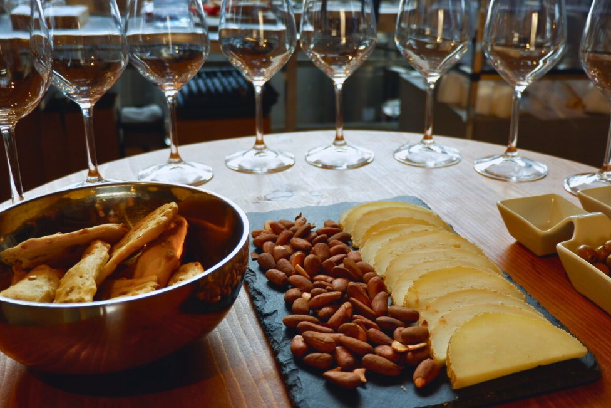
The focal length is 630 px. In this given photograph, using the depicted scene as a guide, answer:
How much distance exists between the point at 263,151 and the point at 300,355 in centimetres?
64

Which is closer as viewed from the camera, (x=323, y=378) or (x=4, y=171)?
(x=323, y=378)

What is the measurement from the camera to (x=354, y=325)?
532 millimetres

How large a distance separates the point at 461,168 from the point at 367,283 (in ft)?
1.64

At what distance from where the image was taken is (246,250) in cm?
53

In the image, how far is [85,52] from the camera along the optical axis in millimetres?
831

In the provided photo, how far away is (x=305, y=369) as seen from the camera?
512 millimetres

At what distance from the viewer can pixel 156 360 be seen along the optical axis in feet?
1.65

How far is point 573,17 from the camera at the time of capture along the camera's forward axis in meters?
2.25

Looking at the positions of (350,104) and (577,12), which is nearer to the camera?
(577,12)

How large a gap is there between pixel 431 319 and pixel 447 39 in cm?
60

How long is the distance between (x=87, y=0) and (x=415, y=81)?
204 centimetres

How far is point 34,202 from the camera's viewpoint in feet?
2.03

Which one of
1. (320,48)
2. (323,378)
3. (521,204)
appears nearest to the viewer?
(323,378)

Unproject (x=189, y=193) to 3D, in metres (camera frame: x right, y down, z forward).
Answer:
(-0.12, -0.01, 0.64)

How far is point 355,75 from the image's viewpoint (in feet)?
12.0

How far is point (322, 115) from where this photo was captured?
12.0ft

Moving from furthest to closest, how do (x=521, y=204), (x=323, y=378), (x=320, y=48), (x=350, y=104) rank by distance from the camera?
(x=350, y=104) > (x=320, y=48) > (x=521, y=204) > (x=323, y=378)

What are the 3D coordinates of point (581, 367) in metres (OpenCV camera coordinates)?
(0.23, 0.13, 0.51)

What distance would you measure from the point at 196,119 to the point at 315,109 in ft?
3.60

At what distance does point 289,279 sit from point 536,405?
26cm

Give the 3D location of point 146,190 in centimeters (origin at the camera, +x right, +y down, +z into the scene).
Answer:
(-16, -1, 65)

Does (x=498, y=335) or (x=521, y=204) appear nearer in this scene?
(x=498, y=335)
